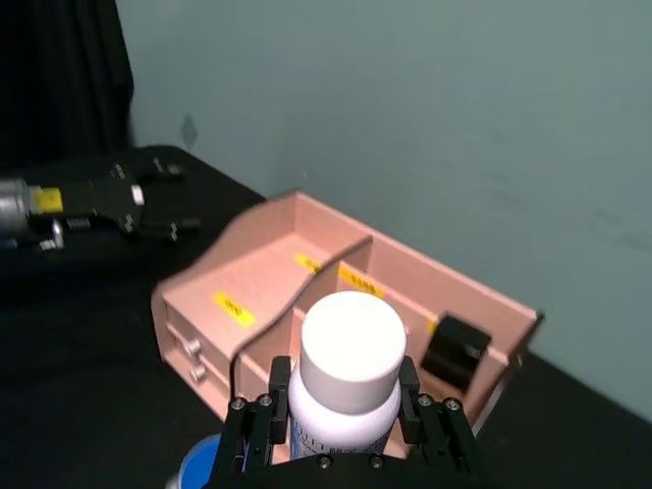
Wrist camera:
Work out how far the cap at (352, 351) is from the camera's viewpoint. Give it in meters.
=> 0.12 m
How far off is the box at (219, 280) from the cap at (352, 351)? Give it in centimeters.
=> 29 cm
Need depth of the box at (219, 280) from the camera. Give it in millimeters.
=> 392 mm
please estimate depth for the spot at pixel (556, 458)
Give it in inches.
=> 14 in
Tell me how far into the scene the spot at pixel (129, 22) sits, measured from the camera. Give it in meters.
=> 0.85 m
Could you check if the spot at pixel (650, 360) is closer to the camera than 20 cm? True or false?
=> false
